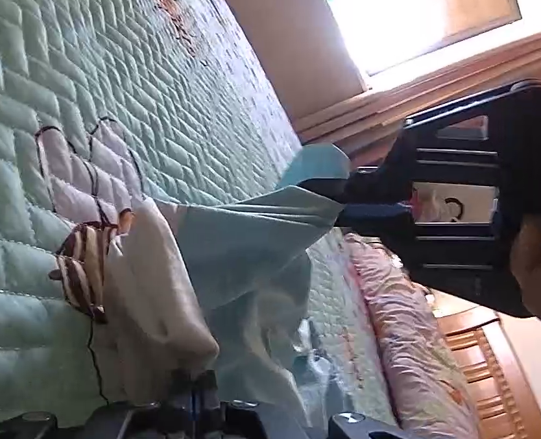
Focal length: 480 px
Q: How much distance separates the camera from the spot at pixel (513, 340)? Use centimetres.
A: About 184.9 cm.
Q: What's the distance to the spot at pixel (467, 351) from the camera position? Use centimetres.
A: About 182.9 cm.
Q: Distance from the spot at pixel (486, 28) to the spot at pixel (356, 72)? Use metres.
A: About 1.035 m.
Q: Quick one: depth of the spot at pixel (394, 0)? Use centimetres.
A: About 244.4 cm.
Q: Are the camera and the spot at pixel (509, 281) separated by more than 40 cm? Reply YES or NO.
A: NO.
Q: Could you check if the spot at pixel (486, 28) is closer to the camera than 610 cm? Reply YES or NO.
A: YES.
